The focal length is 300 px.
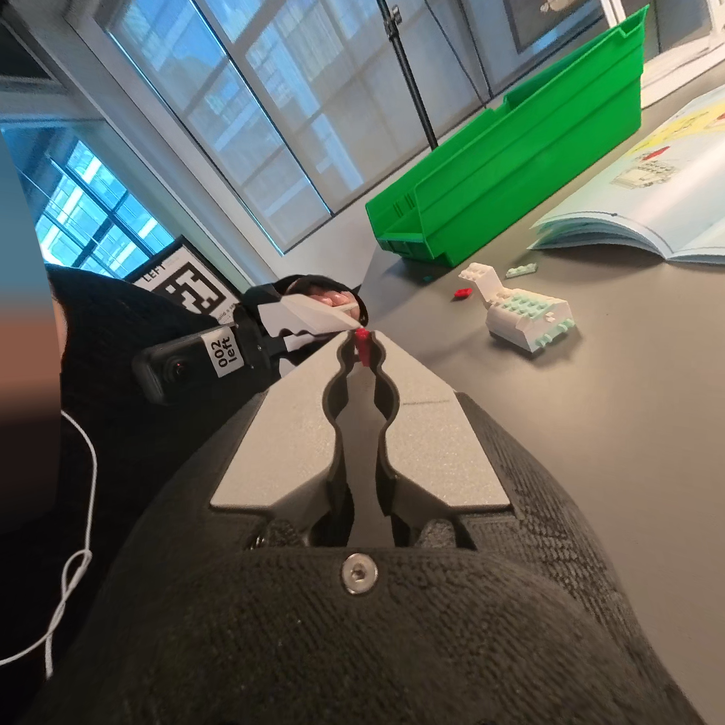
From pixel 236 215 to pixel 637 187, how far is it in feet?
11.321

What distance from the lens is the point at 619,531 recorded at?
11.0 centimetres

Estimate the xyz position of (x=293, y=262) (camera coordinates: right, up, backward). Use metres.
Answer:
(-0.735, 1.070, -3.246)

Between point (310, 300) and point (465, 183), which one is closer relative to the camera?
point (310, 300)

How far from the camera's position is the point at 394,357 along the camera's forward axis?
0.374 ft

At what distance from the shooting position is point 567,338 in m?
0.188

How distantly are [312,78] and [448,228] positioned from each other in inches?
114.84

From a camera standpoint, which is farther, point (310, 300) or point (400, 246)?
point (400, 246)

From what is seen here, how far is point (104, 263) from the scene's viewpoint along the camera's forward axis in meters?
3.553

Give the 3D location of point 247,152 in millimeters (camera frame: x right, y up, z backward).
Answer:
(-1039, 1890, -2740)

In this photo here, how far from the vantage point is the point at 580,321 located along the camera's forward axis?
0.192 m

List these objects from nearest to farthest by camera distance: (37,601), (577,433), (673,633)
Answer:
(673,633), (577,433), (37,601)

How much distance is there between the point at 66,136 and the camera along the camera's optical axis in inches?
110.10

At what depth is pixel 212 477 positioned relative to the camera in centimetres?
7.0

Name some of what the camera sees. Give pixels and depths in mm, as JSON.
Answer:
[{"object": "open instruction booklet", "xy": [647, 204], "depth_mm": 197}, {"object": "mint plate", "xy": [522, 270], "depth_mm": 267}, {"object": "green bin", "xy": [529, 188], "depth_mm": 342}, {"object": "grey table", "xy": [588, 431], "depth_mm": 141}]

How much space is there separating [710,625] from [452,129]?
9.924 ft

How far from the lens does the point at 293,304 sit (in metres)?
0.193

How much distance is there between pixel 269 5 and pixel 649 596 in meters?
3.387
